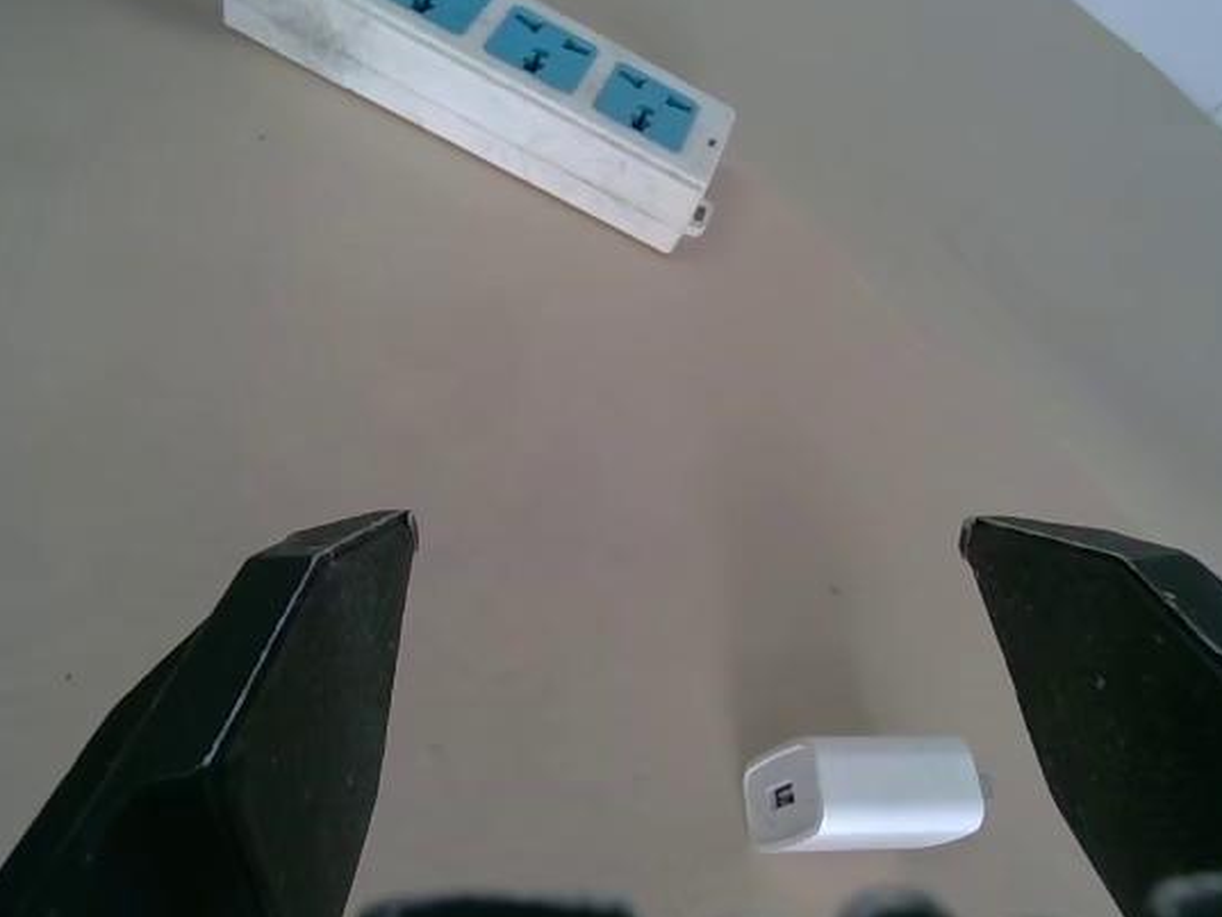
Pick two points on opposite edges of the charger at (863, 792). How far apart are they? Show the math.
Real size ≈ 2.7 cm
Edge pixels: (863, 738), (863, 849)
Apparent size = 849 − 738 = 111 px
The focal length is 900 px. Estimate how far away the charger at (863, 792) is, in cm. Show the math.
Depth = focal length × real size / apparent size = 900 × 2.7 / 111 = 21.9 cm
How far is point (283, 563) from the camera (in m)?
0.075
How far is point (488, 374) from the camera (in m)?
0.283
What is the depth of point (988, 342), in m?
0.413
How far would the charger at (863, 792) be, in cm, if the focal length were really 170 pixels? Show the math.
Depth = focal length × real size / apparent size = 170 × 2.7 / 111 = 4.1 cm
